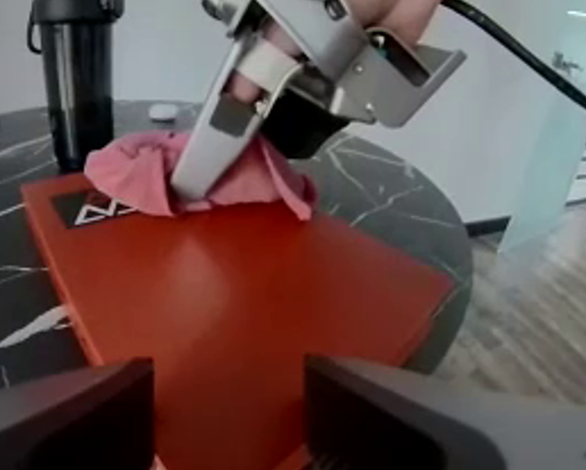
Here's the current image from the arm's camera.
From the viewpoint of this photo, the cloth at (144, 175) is 18.2 centimeters away.
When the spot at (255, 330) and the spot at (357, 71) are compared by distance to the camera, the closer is the spot at (255, 330).
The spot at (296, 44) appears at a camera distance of 15.1 centimeters.
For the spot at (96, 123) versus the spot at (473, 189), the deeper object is the spot at (473, 189).
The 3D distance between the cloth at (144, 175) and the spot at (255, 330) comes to 11.0 centimeters.
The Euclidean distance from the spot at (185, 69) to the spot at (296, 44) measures 88.2 centimeters.
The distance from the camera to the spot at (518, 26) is 121.0 centimeters.
